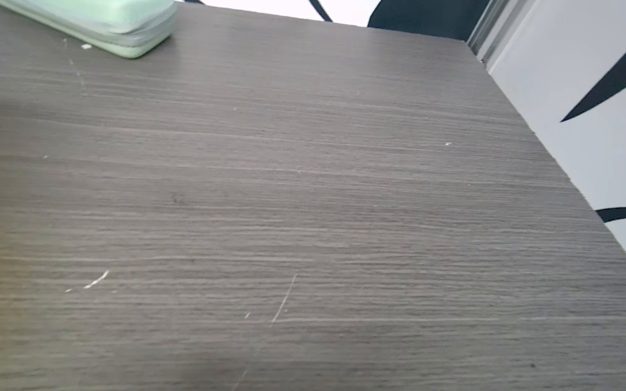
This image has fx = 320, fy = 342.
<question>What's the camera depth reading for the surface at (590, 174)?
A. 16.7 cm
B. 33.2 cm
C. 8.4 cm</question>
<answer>B</answer>
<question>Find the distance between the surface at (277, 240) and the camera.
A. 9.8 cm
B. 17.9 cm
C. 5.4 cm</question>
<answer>B</answer>
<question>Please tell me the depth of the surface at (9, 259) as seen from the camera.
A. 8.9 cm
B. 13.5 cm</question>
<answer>B</answer>
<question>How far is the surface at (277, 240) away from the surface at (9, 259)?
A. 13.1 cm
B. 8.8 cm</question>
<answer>A</answer>
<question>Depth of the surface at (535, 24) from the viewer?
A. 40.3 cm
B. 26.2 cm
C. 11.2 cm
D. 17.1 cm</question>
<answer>A</answer>
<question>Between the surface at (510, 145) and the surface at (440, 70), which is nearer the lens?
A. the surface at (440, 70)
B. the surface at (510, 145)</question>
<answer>B</answer>
